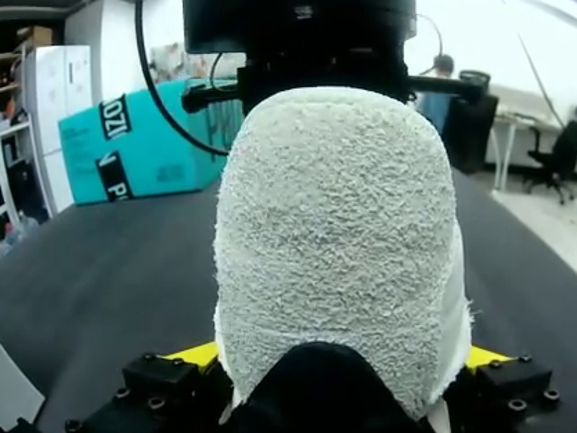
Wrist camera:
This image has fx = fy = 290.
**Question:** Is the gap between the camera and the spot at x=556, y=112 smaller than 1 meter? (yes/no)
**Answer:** no

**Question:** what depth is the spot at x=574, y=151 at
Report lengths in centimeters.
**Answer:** 171.9 centimeters

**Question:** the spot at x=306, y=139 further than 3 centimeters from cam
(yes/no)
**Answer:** yes

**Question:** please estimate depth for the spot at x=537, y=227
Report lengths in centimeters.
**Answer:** 163.4 centimeters

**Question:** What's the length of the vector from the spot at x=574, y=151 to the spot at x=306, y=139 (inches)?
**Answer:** 126.1 inches

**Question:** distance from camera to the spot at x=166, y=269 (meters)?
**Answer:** 0.227 meters

